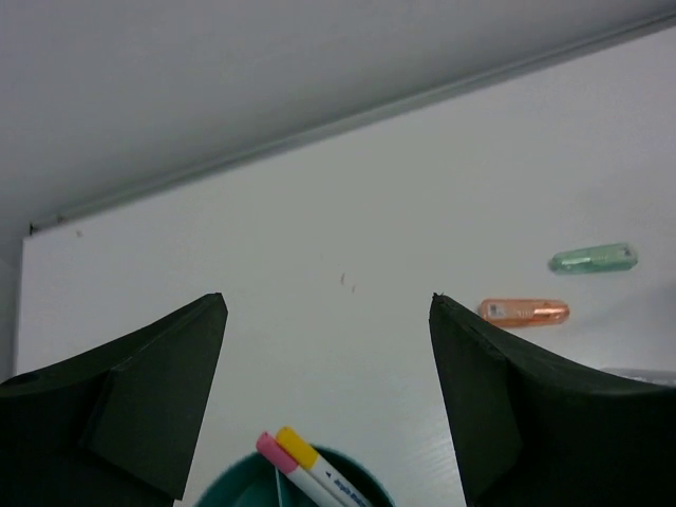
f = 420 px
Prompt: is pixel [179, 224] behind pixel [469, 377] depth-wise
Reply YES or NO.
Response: YES

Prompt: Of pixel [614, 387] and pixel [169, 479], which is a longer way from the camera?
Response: My answer is pixel [169, 479].

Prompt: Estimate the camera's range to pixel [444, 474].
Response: Depth: 34.1 cm.

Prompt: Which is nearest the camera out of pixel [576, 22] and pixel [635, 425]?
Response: The closer one is pixel [635, 425].

